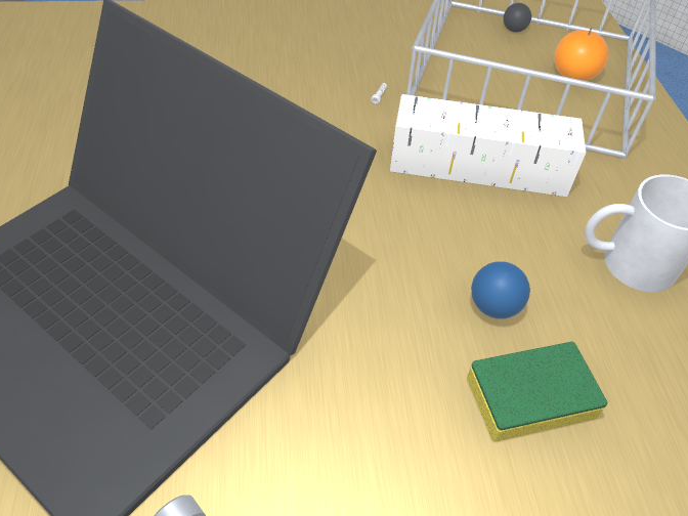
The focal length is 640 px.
Input: What depth does the camera see the mug at <653, 241> at in centimetres? Use a full sentence.
Output: Relative to the camera, the mug at <653, 241> sits at a depth of 62.7cm.
Input: What depth does the camera see the sponge at <534, 390> at in centimetres? Use a full sentence.
Output: The sponge at <534, 390> has a depth from the camera of 56.2cm.
Input: Distance of pixel <468, 476> from the lens in centimetres? Use a full sentence.
Output: From the lens, pixel <468, 476> is about 53.9cm away.
